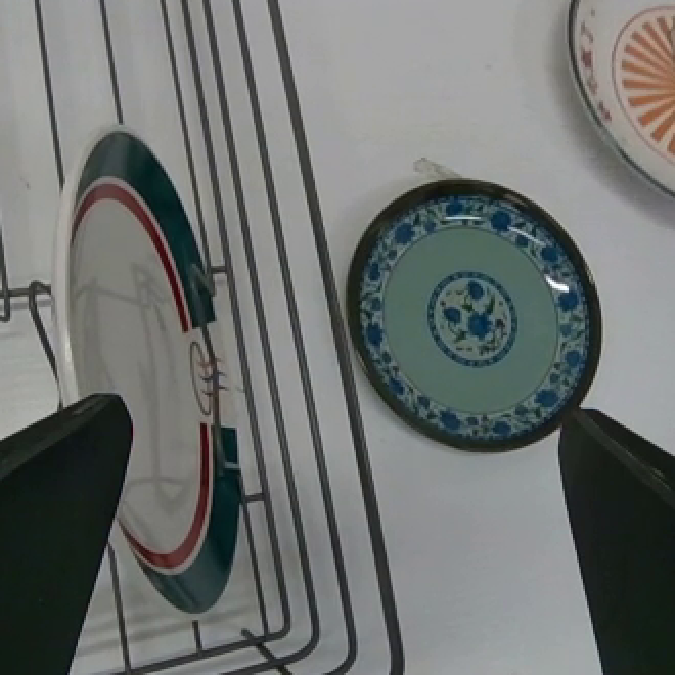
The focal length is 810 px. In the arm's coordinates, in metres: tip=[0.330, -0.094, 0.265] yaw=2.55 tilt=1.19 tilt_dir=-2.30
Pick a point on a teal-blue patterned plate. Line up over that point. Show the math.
Teal-blue patterned plate: at (473, 316)
Where the gripper would land: (203, 497)
Error right in the picture ≈ 0.145 m
Error up in the picture ≈ 0.106 m
Picture right, in the arm's axes = (cos(yaw), sin(yaw)) = (cos(2.55), sin(2.55)) = (-0.830, 0.558)
Picture up, in the arm's axes = (-sin(yaw), cos(yaw)) = (-0.558, -0.830)
Move = error right × picture right + error up × picture up = 0.145 × (-0.830, 0.558) + 0.106 × (-0.558, -0.830) = (-0.179, -0.007) m
New position = tip + move = (0.330, -0.094) + (-0.179, -0.007) = (0.151, -0.101) m
Length of the move = √((-0.179)² + (-0.007)²) = 0.179 m
Lined up before moving (within 0.02 m)? 0.179 ≥ 0.02, so no
